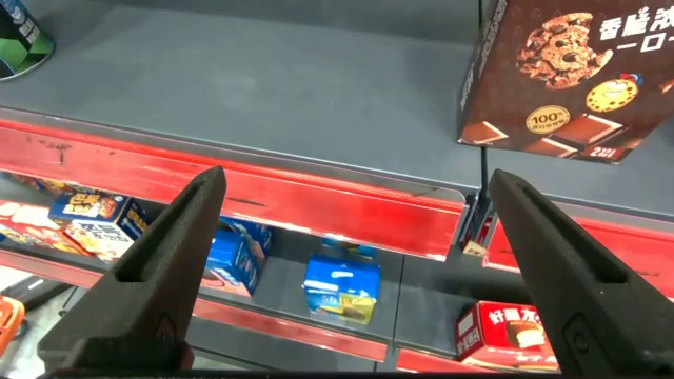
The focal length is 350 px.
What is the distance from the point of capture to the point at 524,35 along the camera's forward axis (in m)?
0.146

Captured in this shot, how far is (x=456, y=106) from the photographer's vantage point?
22.2 centimetres

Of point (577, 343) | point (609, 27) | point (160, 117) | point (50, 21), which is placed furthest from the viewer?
point (50, 21)

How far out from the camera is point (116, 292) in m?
0.071

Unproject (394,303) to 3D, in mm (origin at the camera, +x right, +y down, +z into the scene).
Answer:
(95, 182, 546)

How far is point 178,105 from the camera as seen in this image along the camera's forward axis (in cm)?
23.2

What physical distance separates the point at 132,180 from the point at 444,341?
1.557 feet

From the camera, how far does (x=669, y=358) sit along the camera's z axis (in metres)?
0.061

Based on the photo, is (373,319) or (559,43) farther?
(373,319)

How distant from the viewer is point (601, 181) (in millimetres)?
187

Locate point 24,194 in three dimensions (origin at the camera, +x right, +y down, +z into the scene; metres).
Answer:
(-0.548, 0.009, 0.607)

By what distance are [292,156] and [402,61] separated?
0.113 m

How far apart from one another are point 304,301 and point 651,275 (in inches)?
17.41

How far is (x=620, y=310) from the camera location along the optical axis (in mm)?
69

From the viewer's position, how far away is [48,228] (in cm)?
52.8

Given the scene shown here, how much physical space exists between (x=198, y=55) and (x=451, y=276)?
0.488m

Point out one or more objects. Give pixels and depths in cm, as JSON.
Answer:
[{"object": "brown cookie box", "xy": [557, 74], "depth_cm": 15.6}]

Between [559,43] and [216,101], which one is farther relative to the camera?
[216,101]
